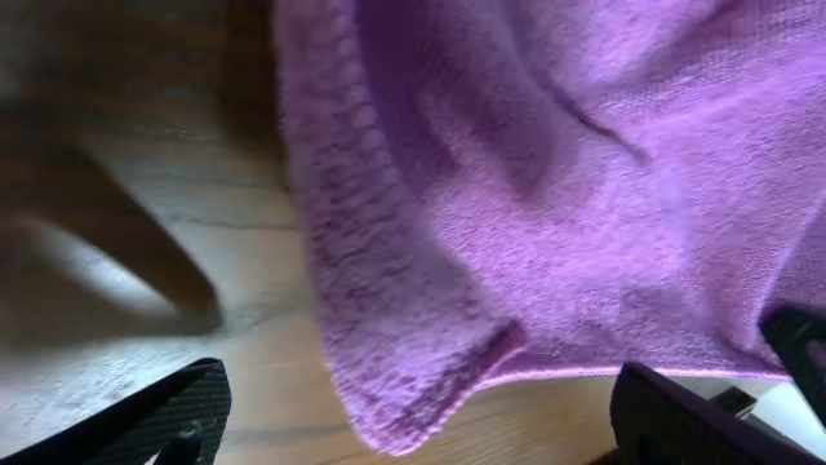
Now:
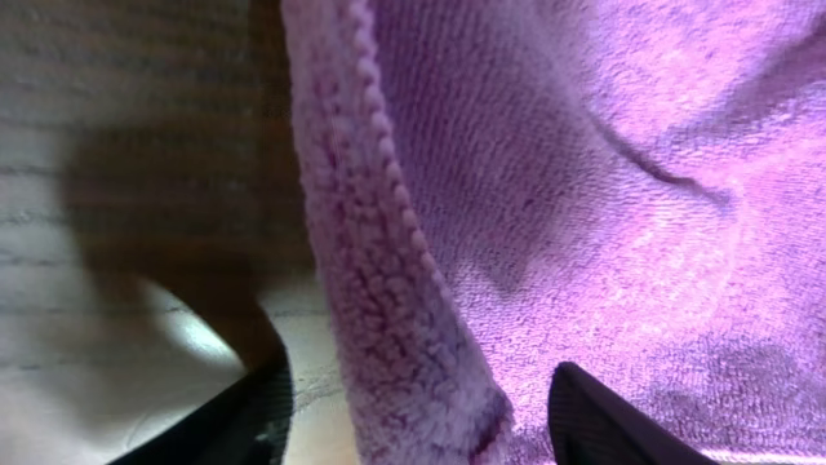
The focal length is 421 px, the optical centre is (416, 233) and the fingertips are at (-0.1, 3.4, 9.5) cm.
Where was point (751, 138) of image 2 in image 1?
[663, 95]
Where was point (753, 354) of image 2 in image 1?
[654, 290]
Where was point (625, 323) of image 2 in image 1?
[555, 257]
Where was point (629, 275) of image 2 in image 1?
[560, 212]
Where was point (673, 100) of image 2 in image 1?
[601, 56]
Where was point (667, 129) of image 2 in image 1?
[596, 82]
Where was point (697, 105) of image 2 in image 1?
[621, 63]
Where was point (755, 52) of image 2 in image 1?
[671, 21]
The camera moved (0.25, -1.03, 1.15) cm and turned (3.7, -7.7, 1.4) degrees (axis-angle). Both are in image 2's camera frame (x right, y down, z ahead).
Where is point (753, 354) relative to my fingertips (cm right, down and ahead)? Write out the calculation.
Match in image 1: (654, 290)
Lens distortion: small
Corrected for the turn = (654, 290) rotated by (-3.7, 7.7, -1.4) degrees = (741, 317)
Parallax in y = 317 - 354 = -37 px
Pixels from centre = 317 - 233 = 84 px
Depth = (focal length × move down - pixels from centre × move ahead) / parallax = (421 × (-1.03) - 84 × 1.15) / (-37) = (-433.63 - 96.6) / (-37) = -530.23 / (-37) = 14.3 cm
Right of the camera ≈ 11.6 cm
Down from the camera ≈ 4.2 cm
Offset = (right, down, depth) - fingertips = (11.6, 4.2, 14.3) - (-0.1, 3.4, 9.5) = (11.7, 0.8, 4.8) cm
Would closing now pinch that exact spot? no
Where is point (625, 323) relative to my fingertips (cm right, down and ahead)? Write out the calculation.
Match in image 1: (555, 257)
Lens distortion: small
Corrected for the turn = (555, 257) rotated by (-3.7, 7.7, -1.4) degrees = (623, 282)
Parallax in y = 282 - 323 = -41 px
Pixels from centre = 282 - 233 = 49 px
Depth = (focal length × move down - pixels from centre × move ahead) / parallax = (421 × (-1.03) - 49 × 1.15) / (-41) = (-433.63 - 56.35) / (-41) = -489.98 / (-41) = 12.0 cm
Right of the camera = (x - centre x) × depth / focal length = (625 - 416) × 12.0 / 421 = 6.0 cm
Down from the camera = (y - centre y) × depth / focal length = (323 - 233) × 12.0 / 421 = 2.6 cm
Offset = (right, down, depth) - fingertips = (6.0, 2.6, 12.0) - (-0.1, 3.4, 9.5) = (6.1, -0.8, 2.5) cm
Would closing now pinch that exact spot? no
